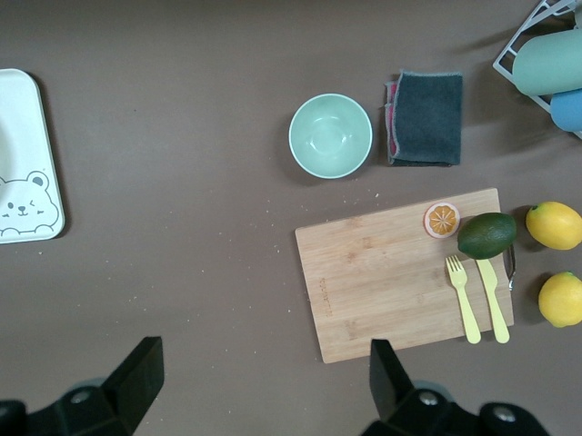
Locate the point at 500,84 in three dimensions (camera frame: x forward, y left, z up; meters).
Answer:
(0.545, -0.324, 0.211)

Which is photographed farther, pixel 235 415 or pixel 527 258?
pixel 235 415

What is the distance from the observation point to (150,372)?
0.136 m

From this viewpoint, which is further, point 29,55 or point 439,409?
point 29,55

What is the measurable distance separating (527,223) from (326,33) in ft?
1.435

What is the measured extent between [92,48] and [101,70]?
1.36 inches

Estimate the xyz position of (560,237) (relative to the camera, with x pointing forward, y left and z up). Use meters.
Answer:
(0.526, -0.404, -0.027)

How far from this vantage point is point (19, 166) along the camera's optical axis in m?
0.562

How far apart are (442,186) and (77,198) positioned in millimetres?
595

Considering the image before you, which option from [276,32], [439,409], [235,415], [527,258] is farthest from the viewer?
[235,415]

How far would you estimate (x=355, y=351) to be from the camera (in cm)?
59.4

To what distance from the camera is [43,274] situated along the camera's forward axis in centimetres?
59.1

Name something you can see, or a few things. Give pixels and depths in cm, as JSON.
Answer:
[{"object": "dark green avocado", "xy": [486, 234], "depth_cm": 50.4}, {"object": "yellow plastic fork", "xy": [464, 295], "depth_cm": 57.5}, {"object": "orange slice", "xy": [443, 220], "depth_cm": 55.7}, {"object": "rectangular wooden cutting board", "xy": [399, 272], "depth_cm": 57.4}, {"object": "folded grey cloth", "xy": [424, 117], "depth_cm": 53.4}, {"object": "mint green bowl", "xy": [331, 134], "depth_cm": 54.4}]

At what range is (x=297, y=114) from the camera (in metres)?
0.508

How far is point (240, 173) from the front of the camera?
56.7cm

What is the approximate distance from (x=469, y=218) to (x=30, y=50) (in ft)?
2.418

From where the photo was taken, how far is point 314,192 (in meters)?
0.570

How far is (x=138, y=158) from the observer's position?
56.4 cm
